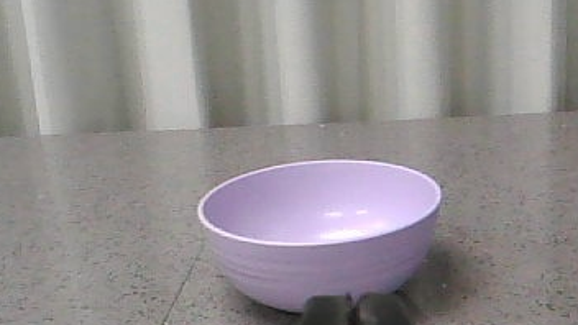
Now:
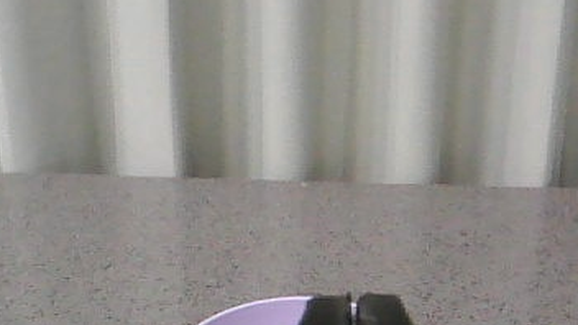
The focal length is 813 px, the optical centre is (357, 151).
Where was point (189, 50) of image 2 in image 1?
[207, 8]
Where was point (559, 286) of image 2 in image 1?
[564, 173]
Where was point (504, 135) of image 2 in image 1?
[508, 67]
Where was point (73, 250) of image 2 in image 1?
[111, 180]
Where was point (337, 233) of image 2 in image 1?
[355, 154]
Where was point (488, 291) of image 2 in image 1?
[497, 180]
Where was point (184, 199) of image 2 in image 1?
[211, 142]
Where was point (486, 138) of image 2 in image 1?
[492, 73]
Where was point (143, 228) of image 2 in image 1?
[175, 163]
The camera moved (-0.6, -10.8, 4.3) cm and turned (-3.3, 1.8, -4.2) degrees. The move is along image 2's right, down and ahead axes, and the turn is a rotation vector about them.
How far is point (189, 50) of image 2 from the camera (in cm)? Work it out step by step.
Match in image 1: (207, 8)
Lens distortion: small
Without the rotation = (207, 8) rotated by (3.3, -1.8, 4.2) degrees = (191, -54)
Disparity in y = -54 - 50 = -104 px
Pixels from centre = -54 - 151 = -205 px
Depth = (focal length · move down - pixels from centre · move ahead) / disparity = (813 · (-10.8) - (-205) · 4.3) / (-104) = (-8780.4 - (-881.5)) / (-104) = -7898.9 / (-104) = 76.0 cm
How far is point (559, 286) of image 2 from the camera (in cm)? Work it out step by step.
Match in image 1: (564, 173)
Lens distortion: small
Without the rotation = (564, 173) rotated by (3.3, -1.8, 4.2) degrees = (537, 140)
Disparity in y = 140 - 286 = -146 px
Pixels from centre = 140 - 151 = -11 px
Depth = (focal length · move down - pixels from centre · move ahead) / disparity = (813 · (-10.8) - (-11) · 4.3) / (-146) = (-8780.4 - (-47.3)) / (-146) = -8733.1 / (-146) = 59.8 cm
